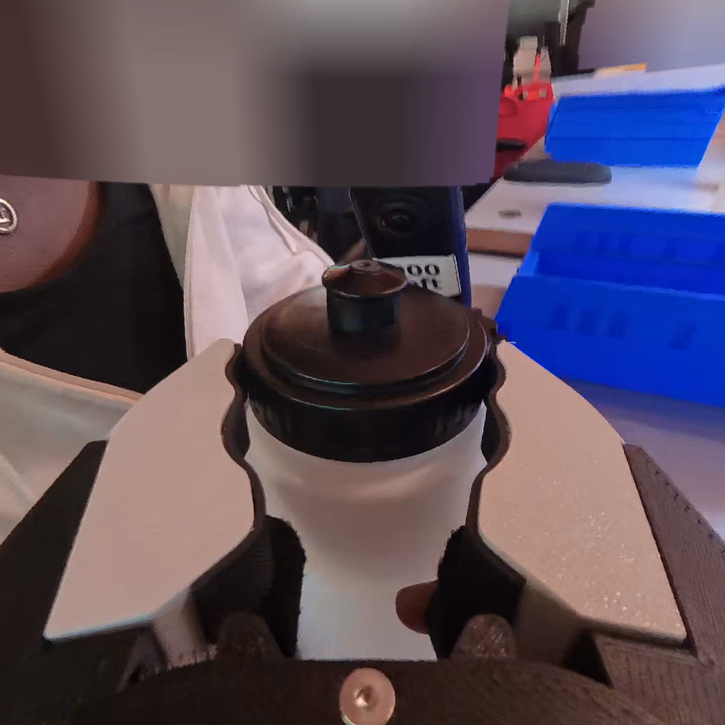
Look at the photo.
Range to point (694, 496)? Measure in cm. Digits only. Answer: 32.3
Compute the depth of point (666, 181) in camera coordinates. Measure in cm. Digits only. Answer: 83.9
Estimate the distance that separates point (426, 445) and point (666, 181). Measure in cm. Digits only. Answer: 95.5
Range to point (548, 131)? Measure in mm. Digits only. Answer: 962
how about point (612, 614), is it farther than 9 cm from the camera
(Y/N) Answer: N
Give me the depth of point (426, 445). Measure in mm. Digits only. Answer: 113
